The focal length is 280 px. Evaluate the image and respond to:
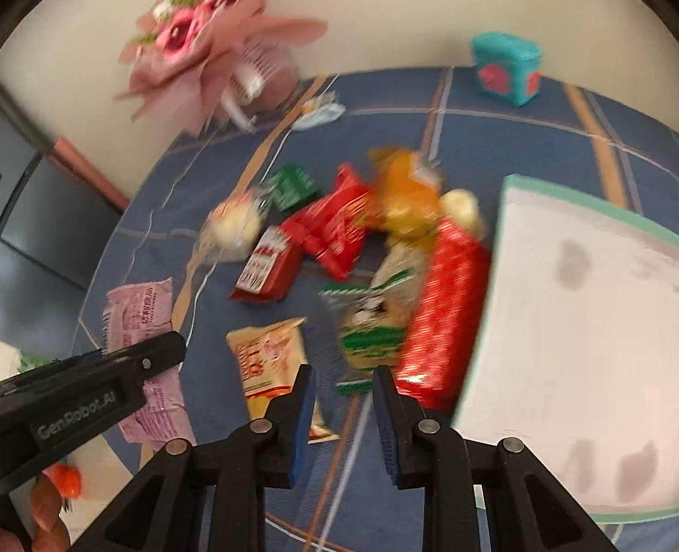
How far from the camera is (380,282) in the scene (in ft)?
0.673

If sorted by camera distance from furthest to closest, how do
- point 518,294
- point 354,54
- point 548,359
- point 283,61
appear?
1. point 354,54
2. point 283,61
3. point 518,294
4. point 548,359

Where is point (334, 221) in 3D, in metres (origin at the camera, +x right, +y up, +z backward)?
(-0.004, 0.042, -0.214)

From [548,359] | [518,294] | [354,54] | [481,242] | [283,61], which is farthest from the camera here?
[354,54]

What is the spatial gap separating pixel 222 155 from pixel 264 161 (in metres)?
0.121

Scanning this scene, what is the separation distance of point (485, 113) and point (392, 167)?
0.191 m

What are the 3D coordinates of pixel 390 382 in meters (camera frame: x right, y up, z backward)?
(0.018, -0.038, -0.095)

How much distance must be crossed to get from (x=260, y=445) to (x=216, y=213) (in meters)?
0.246

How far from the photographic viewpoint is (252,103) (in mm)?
398

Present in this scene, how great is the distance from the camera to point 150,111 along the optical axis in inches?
10.84

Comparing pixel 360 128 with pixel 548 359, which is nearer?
pixel 548 359

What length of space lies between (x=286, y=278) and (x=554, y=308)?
0.220 metres

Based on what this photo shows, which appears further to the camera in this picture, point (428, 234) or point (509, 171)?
point (509, 171)

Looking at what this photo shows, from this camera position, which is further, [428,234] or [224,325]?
[224,325]

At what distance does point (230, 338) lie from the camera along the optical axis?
0.216m

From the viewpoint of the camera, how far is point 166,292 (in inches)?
5.29

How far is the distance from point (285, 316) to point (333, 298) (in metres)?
0.066

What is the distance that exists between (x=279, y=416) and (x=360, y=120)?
351mm

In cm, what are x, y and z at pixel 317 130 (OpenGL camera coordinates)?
(-3.0, 19.8, -34.7)

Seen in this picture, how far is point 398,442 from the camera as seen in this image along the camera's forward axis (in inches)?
2.66

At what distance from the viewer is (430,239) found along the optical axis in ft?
0.628

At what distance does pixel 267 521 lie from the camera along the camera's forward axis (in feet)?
0.522

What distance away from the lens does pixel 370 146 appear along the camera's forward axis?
0.297m
